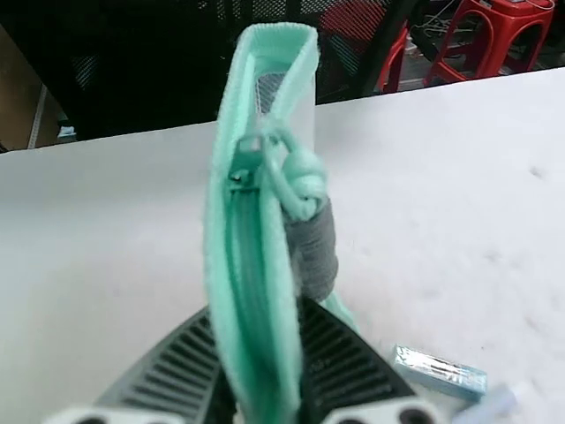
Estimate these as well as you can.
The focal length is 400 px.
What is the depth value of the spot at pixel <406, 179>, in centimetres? 35.8 cm.
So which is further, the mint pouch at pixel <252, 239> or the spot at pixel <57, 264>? The spot at pixel <57, 264>.
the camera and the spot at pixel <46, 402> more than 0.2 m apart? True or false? True.
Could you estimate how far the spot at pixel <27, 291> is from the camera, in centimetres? 29.3 cm.
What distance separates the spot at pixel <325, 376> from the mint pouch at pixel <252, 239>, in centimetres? 3.6 cm.
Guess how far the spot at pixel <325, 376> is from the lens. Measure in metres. 0.089 m.
